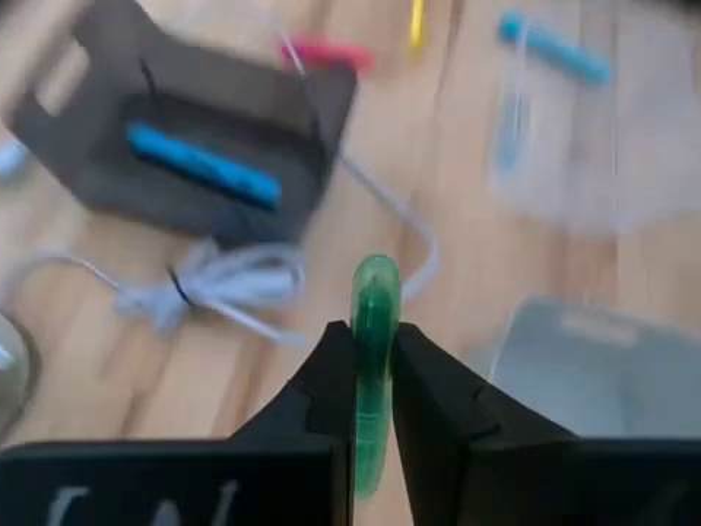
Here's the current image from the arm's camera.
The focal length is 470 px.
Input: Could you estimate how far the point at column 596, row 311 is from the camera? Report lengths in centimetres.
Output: 30.1 cm.
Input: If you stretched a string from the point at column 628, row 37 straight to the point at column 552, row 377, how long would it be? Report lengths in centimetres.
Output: 42.1 cm.
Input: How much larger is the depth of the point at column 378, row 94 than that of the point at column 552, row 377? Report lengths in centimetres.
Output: 8.0 cm.
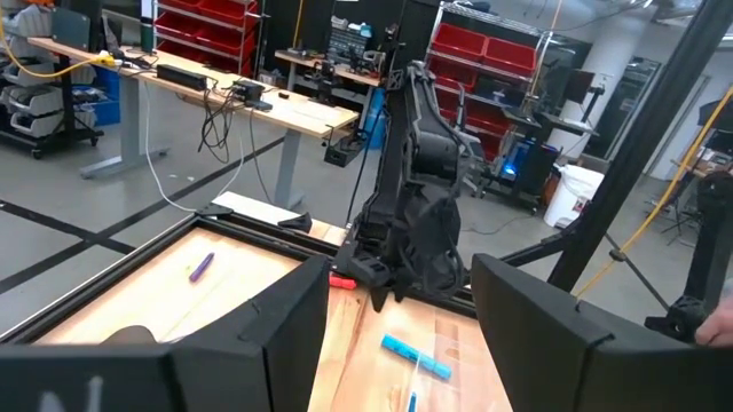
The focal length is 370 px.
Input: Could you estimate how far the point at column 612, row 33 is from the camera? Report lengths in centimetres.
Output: 380.6 cm.
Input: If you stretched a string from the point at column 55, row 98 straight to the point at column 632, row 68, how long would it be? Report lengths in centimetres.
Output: 499.7 cm.
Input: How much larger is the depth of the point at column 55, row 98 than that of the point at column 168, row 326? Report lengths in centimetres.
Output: 189.2 cm.
